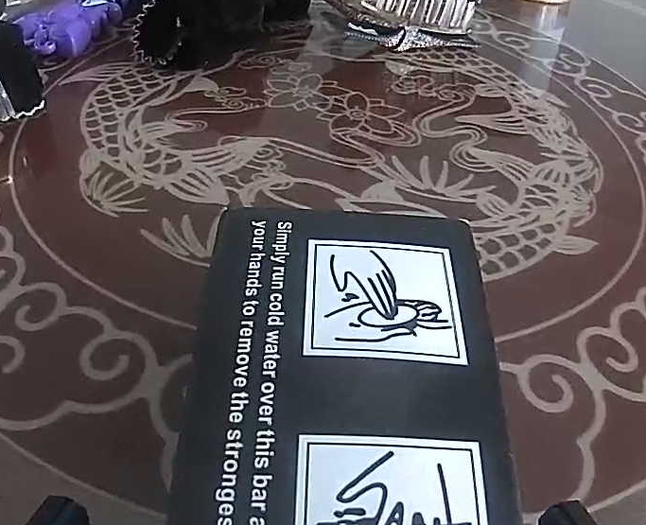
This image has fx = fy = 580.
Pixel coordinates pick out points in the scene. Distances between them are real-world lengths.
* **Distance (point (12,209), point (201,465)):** 140mm.
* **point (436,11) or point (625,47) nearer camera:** Point (436,11).
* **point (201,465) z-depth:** 86mm.
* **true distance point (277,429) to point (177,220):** 102mm.
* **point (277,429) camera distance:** 91mm.
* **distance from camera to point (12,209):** 182mm.
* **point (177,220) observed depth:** 177mm.
